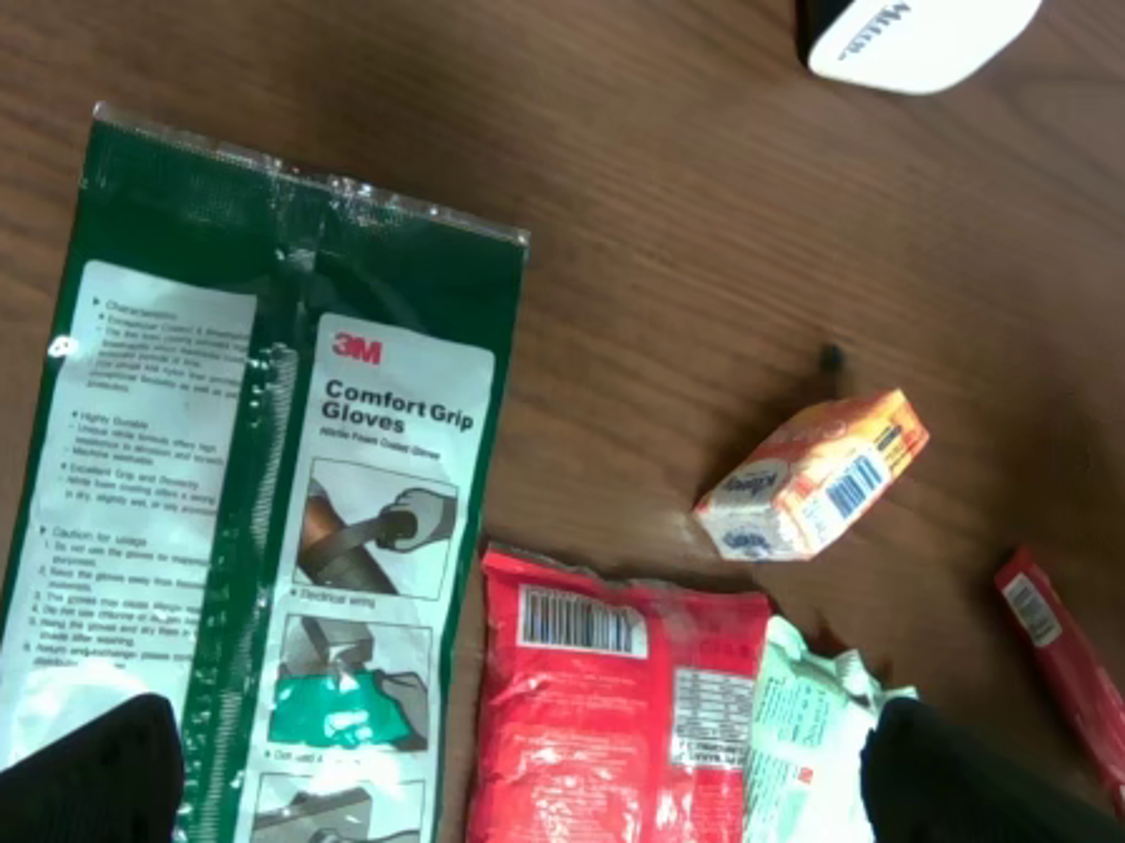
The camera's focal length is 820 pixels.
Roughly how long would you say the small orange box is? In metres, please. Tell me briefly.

Around 0.087 m long.

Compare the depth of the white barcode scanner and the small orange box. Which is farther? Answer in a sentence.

The white barcode scanner is the more distant one.

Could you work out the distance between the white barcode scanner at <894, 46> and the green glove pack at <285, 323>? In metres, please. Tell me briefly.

Looks like 0.281 m.

